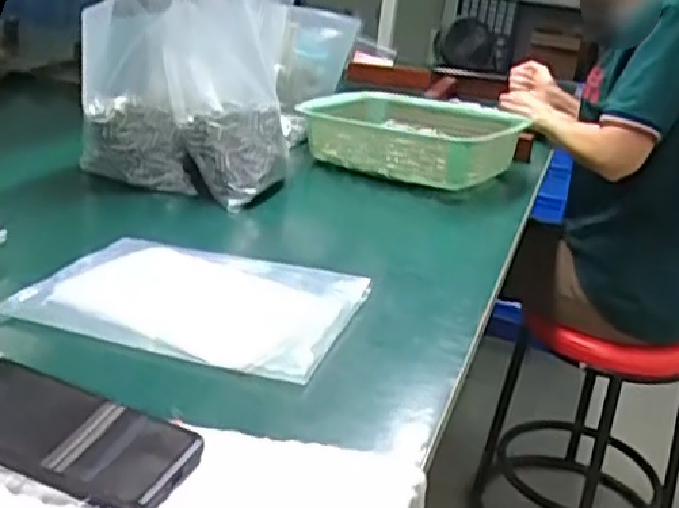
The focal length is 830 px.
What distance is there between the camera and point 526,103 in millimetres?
1414

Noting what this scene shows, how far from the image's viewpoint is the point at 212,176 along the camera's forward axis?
0.964m

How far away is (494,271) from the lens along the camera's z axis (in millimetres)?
823

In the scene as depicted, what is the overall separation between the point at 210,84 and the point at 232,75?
0.028 metres

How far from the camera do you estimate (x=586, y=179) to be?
1.570 meters

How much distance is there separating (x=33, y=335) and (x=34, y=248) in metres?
0.668

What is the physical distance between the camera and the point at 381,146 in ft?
3.488

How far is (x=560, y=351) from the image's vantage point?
1.456m

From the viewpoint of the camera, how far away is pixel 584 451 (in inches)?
73.10

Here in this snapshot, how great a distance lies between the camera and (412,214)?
101.8 cm

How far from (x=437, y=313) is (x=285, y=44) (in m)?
0.599

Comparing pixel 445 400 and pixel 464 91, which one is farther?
pixel 464 91

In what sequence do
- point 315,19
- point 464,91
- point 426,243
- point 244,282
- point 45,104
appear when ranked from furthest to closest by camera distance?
point 464,91
point 45,104
point 315,19
point 426,243
point 244,282

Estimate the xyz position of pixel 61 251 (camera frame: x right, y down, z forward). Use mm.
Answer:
(-411, -4, 1219)

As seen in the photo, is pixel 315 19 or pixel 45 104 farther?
pixel 45 104

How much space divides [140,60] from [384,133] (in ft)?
1.030

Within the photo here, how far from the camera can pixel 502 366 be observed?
211.4 cm

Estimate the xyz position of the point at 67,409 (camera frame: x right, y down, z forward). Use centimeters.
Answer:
(-17.1, 9.8, 51.7)

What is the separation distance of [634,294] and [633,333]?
95 mm

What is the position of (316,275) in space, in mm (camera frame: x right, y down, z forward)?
(-21, 20, 760)

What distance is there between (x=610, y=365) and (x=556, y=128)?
1.371 ft

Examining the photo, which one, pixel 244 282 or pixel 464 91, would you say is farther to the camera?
pixel 464 91

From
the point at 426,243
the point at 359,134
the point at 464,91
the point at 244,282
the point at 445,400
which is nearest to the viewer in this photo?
the point at 445,400
